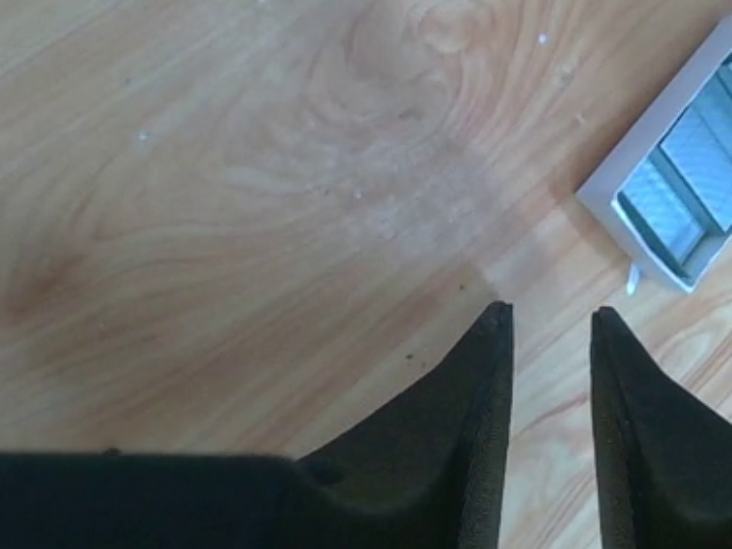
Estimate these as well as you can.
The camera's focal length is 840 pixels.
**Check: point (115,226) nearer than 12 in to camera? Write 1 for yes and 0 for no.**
1

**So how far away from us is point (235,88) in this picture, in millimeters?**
143

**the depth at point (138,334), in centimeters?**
14.5

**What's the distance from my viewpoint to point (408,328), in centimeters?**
16.0

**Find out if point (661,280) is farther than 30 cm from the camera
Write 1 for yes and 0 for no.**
0

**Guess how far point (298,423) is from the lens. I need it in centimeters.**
15.6

